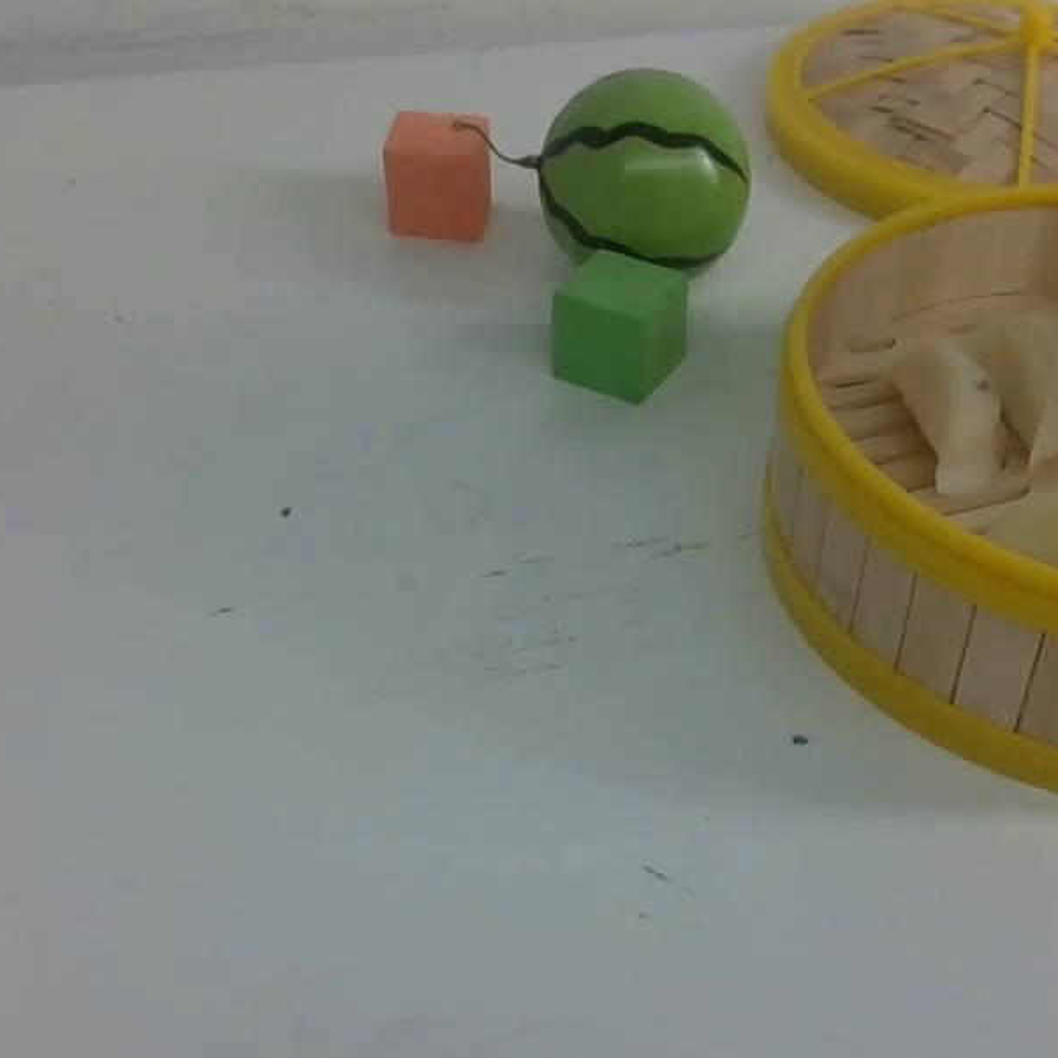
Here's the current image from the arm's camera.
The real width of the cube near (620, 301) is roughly 4.8 cm.
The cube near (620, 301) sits 52.7 cm from the camera.
